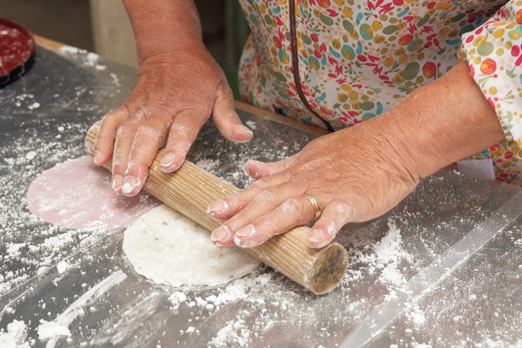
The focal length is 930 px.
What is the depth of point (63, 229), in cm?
75.4
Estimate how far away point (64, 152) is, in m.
0.86
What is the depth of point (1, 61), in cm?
101.5
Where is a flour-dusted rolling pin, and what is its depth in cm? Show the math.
Position in the image: (271, 252)
Edges: (87, 133), (339, 279)
Apparent size = √((339 - 87)² + (279 - 133)²) = 291 px
Actual size ≈ 21.9 cm
Depth = focal length · actual size / apparent size = 930 · 21.9 / 291 = 70.0 cm
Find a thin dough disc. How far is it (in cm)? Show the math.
Position in the image: (180, 251)
Edges: (125, 233), (250, 271)
Apparent size = √((250 - 125)² + (271 - 233)²) = 131 px
Actual size ≈ 10.3 cm
Depth = focal length · actual size / apparent size = 930 · 10.3 / 131 = 73.1 cm
